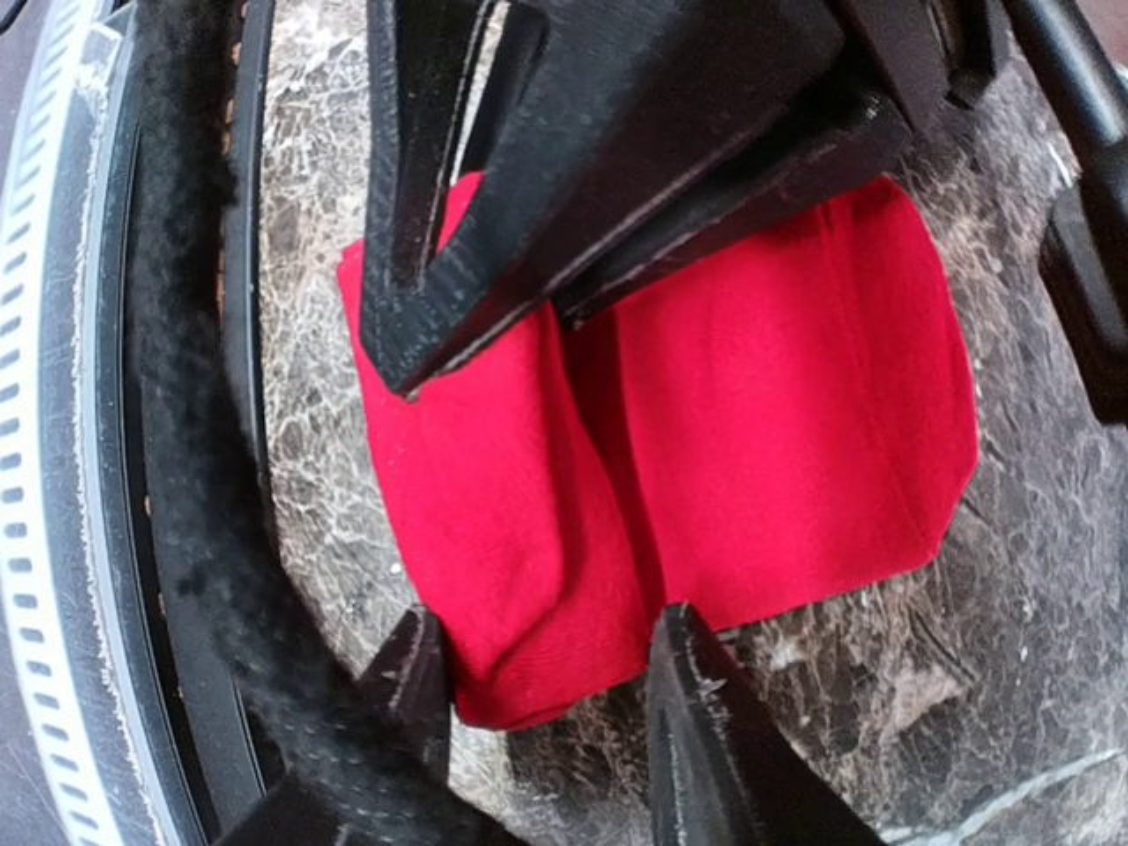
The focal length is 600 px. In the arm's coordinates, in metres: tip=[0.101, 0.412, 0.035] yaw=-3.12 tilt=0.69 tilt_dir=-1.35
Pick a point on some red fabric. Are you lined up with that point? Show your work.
Red fabric: pixel (746, 445)
Spot straight below the gripper: (554, 640)
Gap right in the image ≈ 0.029 m
Gap up in the image ≈ 0.027 m
Image right, in the arm's axes = (cos(yaw), sin(yaw)) = (cos(-3.12), sin(-3.12)) = (-1.000, -0.022)
Image up, in the arm's axes = (-sin(yaw), cos(yaw)) = (0.022, -1.000)
Move = gap right × image right + gap up × image up = 0.029 × (-1.000, -0.022) + 0.027 × (0.022, -1.000) = (-0.028, -0.028) m
New position = tip + move = (0.101, 0.412) + (-0.028, -0.028) = (0.073, 0.384) m
Distance to move = √((-0.028)² + (-0.028)²) = 0.040 m
Lined up (within 0.02 m)? 0.040 ≥ 0.02, so no
